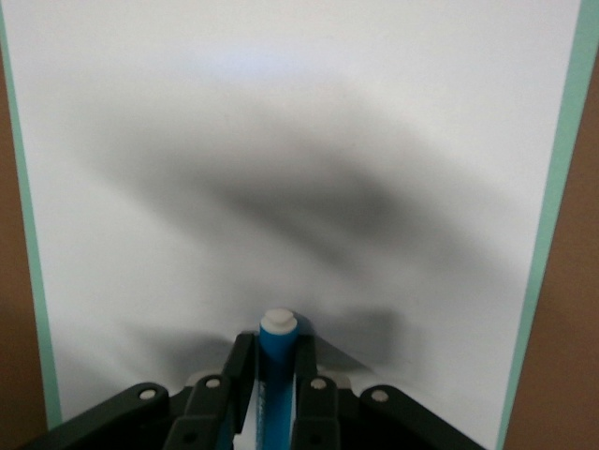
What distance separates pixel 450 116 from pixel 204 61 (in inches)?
3.77

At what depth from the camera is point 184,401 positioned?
117 millimetres

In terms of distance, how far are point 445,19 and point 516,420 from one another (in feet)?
0.568

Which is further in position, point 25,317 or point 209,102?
point 25,317

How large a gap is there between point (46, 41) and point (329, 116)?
115 millimetres

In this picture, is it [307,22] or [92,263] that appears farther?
[92,263]

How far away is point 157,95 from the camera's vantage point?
0.142 m

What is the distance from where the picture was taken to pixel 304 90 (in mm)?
137

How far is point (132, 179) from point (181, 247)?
3.5 centimetres

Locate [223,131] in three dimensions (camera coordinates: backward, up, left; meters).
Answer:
(-0.143, 0.037, 0.031)

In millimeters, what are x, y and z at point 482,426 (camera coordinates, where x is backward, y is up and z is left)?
(-165, -92, -83)

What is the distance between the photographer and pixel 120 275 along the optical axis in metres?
0.160

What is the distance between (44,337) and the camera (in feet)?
0.562

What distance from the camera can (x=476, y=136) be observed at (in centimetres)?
13.7

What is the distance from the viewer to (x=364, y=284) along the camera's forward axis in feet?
0.502

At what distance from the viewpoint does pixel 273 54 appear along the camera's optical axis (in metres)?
0.135
